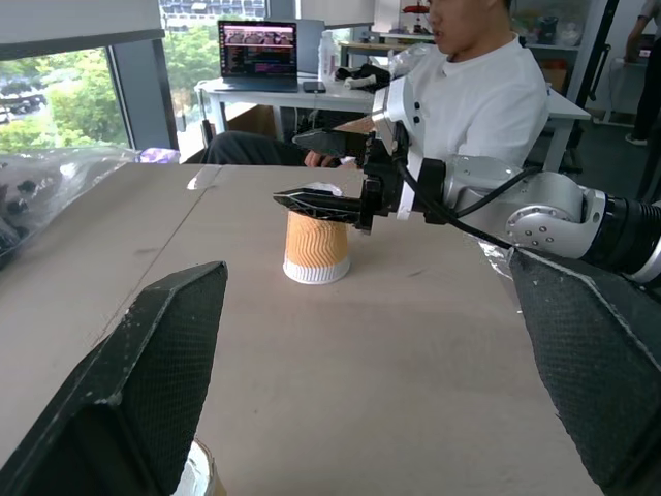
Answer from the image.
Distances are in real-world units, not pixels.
Q: How far from pixel x=221, y=141 is pixel x=365, y=362? No need to be exact. Tell me briefly.
A: Somewhere around 1.03 metres.
Q: Camera-to-pixel x=239, y=368 range? No need to be exact. Tell me briefly.
A: Depth: 0.31 metres.
Q: Could you estimate how far pixel x=365, y=362 is from the camera? No need to be exact. Tell me briefly.
A: 0.32 metres or so.
Q: how much farther is pixel x=221, y=141 compared to pixel x=423, y=184
No need to be exact. Answer in a sentence.
A: Pixel x=221, y=141 sits 0.86 metres further back.
